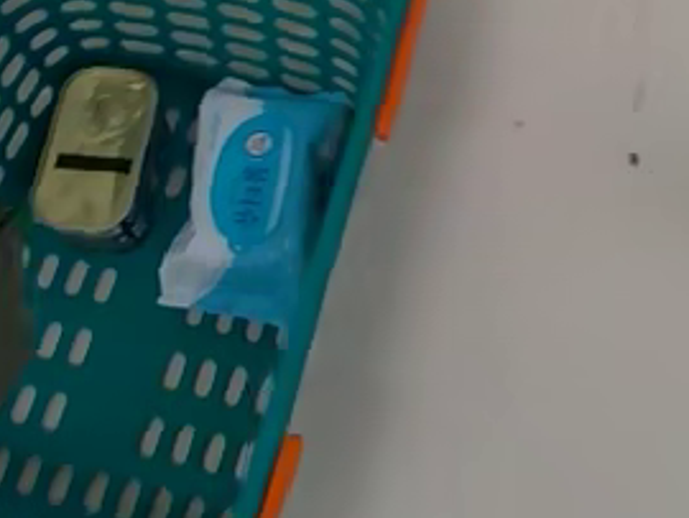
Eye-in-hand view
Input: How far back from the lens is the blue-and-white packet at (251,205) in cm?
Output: Approximately 56.1 centimetres.
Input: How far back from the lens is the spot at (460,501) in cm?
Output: Approximately 42.0 centimetres.
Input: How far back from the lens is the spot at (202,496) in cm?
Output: Approximately 56.7 centimetres.
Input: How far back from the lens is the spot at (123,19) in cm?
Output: Approximately 60.3 centimetres.
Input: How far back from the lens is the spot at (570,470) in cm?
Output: Approximately 42.1 centimetres.
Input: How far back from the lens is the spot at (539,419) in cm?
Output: Approximately 42.9 centimetres.
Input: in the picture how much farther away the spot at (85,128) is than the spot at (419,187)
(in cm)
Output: The gap is 12.4 centimetres.
